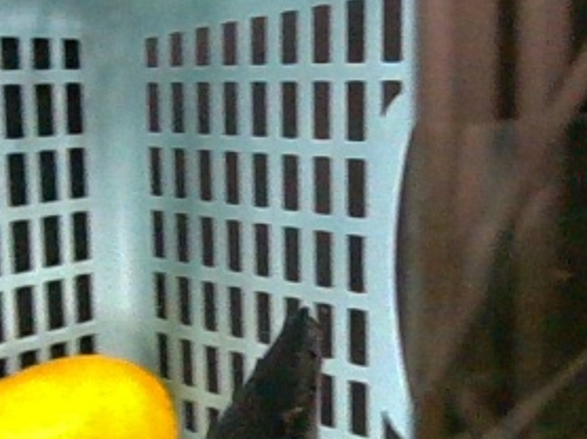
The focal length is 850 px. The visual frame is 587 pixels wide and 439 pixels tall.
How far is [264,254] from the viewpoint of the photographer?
1.003 feet

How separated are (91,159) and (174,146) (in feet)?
0.163

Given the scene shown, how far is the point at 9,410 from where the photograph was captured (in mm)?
310

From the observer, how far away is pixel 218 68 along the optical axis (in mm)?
304

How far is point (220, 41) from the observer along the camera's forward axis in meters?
0.300

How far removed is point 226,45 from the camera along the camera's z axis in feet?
0.980

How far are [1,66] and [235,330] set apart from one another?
13.7cm

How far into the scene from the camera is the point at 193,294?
339mm

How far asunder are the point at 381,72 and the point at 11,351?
0.197 metres

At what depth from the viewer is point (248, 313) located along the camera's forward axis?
12.42 inches

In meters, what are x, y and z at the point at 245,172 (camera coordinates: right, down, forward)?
(-0.017, -0.017, 0.306)

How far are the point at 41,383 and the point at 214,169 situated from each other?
4.07 inches

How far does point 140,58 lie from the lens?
33.7 cm

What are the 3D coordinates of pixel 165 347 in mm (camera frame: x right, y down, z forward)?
(-53, 53, 358)

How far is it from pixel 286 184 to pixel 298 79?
3.8cm

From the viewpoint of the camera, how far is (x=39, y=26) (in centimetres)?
33.9

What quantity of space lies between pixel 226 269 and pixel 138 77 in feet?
0.284

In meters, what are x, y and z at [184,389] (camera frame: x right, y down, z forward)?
(-0.044, 0.069, 0.350)
